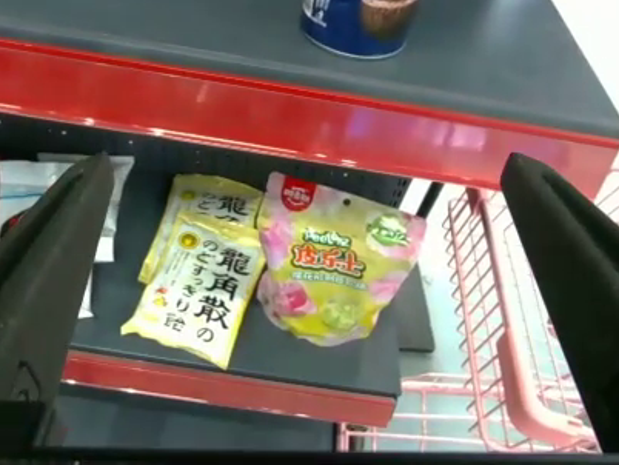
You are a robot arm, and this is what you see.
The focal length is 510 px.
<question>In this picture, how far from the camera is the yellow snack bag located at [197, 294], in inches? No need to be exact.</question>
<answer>24 in.</answer>
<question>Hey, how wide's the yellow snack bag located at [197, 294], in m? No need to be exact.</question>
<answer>0.12 m, roughly.</answer>
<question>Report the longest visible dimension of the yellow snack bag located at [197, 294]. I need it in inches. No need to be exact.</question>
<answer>It measures roughly 7 in.</answer>
